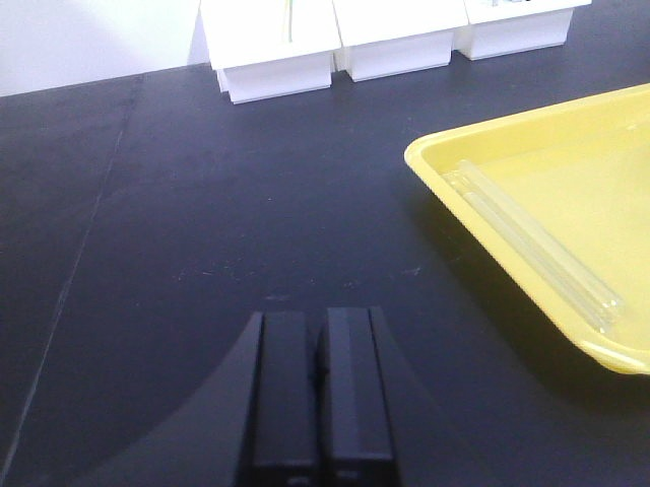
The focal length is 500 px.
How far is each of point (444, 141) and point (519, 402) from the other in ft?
0.75

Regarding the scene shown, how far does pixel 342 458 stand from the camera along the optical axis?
73 mm

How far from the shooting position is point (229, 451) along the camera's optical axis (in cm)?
6.7

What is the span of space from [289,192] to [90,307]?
0.18 meters

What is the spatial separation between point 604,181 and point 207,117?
420 millimetres

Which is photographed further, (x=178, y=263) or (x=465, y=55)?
(x=465, y=55)

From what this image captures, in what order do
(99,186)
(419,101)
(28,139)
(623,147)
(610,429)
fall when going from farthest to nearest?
(28,139), (419,101), (99,186), (623,147), (610,429)

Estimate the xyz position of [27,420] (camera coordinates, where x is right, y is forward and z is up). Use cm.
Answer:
(-15.6, 27.3, -10.9)

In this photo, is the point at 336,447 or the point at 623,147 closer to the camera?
the point at 336,447

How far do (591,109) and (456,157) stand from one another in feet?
0.41

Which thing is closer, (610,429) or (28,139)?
(610,429)

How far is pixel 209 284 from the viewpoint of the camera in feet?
1.14

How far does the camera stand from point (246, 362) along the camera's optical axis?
0.305 ft

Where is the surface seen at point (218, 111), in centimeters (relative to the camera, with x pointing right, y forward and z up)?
(-11.7, 61.1, 13.3)

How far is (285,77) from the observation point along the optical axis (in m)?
0.61

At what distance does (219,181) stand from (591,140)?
0.34m

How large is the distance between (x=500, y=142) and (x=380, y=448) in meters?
0.40

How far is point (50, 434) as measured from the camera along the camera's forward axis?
0.865 ft

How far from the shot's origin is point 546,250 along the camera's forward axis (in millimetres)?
336

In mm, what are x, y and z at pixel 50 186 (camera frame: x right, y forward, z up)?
(-262, 498, 34)

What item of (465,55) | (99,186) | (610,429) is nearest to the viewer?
(610,429)

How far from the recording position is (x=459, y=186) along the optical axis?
0.41 m

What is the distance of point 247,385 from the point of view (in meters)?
0.09
